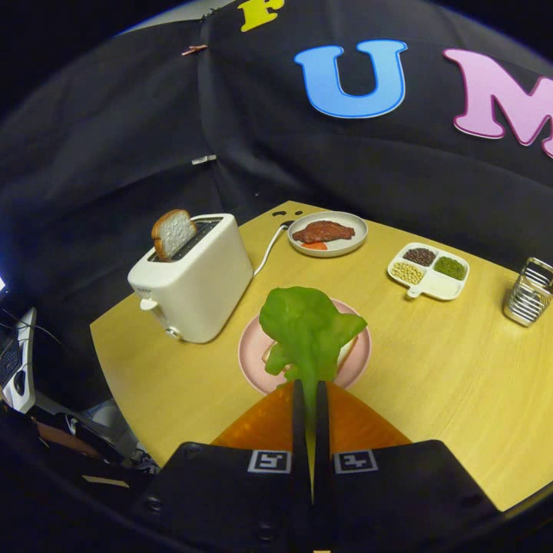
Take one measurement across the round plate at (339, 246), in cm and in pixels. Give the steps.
Actual size ≈ 20.4 cm
Edge pixels: (287, 234), (366, 234)
Apparent size = 366 − 287 = 79 px
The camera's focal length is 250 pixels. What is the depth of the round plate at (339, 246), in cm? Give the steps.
Distance = focal length × actual size ÷ apparent size = 250 × 20.4 ÷ 79 = 64.6 cm
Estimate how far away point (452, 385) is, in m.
0.31
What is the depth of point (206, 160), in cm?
85.1
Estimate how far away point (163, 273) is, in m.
0.32
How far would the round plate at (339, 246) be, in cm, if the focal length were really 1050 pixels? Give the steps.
Distance = focal length × actual size ÷ apparent size = 1050 × 20.4 ÷ 79 = 271.1 cm
